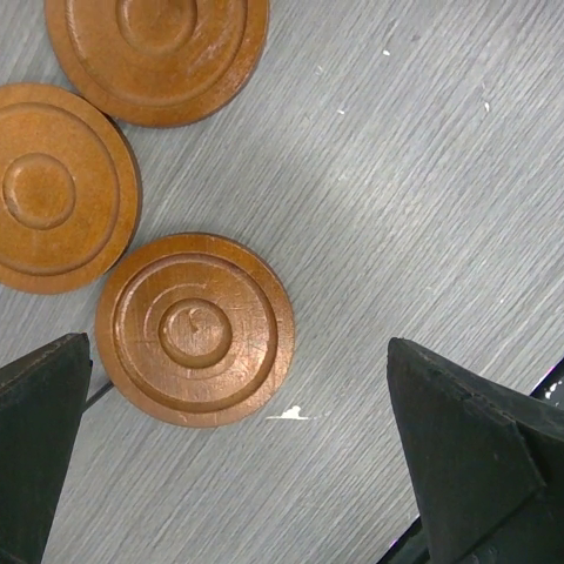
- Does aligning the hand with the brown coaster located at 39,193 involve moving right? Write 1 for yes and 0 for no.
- 0
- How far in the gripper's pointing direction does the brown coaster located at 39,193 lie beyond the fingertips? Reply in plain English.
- Ignoring sideways offset, the brown coaster located at 39,193 is ahead of the fingertips along the gripper's axis by 0.130 m.
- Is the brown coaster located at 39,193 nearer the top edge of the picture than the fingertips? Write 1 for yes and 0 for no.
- 1.
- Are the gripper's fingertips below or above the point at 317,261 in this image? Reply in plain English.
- In the image, the gripper's fingertips are below the point at 317,261.
